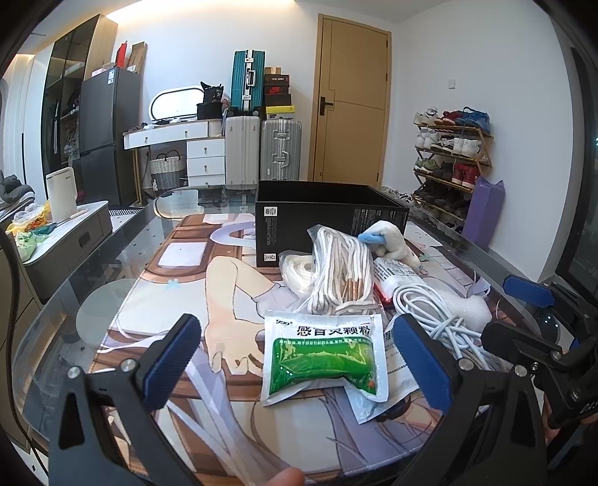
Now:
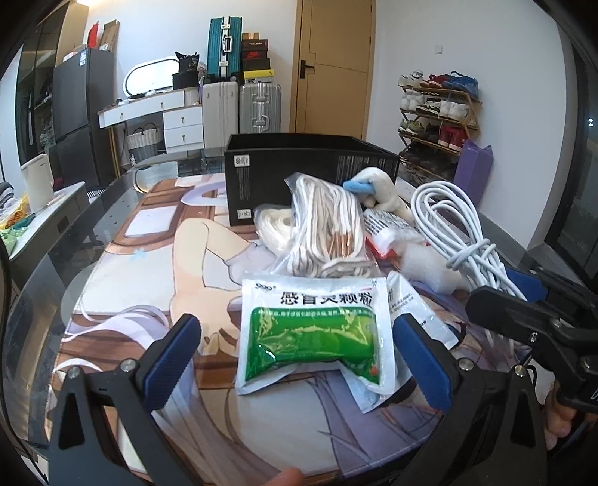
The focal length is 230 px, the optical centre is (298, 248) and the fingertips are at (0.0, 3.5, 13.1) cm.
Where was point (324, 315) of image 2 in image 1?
[331, 343]
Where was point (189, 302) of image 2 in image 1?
[222, 330]
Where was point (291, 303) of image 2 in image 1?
[305, 335]
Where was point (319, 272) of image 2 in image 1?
[333, 312]
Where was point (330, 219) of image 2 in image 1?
[345, 267]
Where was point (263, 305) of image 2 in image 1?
[283, 336]
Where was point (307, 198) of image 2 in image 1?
[326, 248]
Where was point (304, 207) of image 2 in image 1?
[323, 256]
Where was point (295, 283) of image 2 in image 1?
[308, 319]
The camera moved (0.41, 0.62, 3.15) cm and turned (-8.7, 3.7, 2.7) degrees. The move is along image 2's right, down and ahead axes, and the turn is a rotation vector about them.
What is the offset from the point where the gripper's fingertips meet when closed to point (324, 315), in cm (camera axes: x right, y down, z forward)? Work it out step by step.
Same point in image 1: (331, 343)
Lens distortion: too large to triangulate
Estimated depth ≈ 10.9 cm
Right of the camera = (x - centre x) × depth / focal length = (324 - 298) × 10.9 / 230 = 1.2 cm
Down from the camera = (y - centre y) × depth / focal length = (315 - 248) × 10.9 / 230 = 3.2 cm
From the fingertips = (right, down, depth) - fingertips = (1.2, 3.2, 10.9) - (0.0, 3.5, 13.1) = (1.2, -0.3, -2.2) cm
Between the fingers? yes
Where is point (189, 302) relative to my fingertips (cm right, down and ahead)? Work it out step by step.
Same point in image 1: (222, 330)
Lens distortion: too large to triangulate
Estimated depth ≈ 13.6 cm
Right of the camera ≈ -7.1 cm
Down from the camera ≈ 3.5 cm
From the fingertips = (right, down, depth) - fingertips = (-7.1, 3.5, 13.6) - (0.0, 3.5, 13.1) = (-7.1, 0.0, 0.5) cm
Between the fingers? no
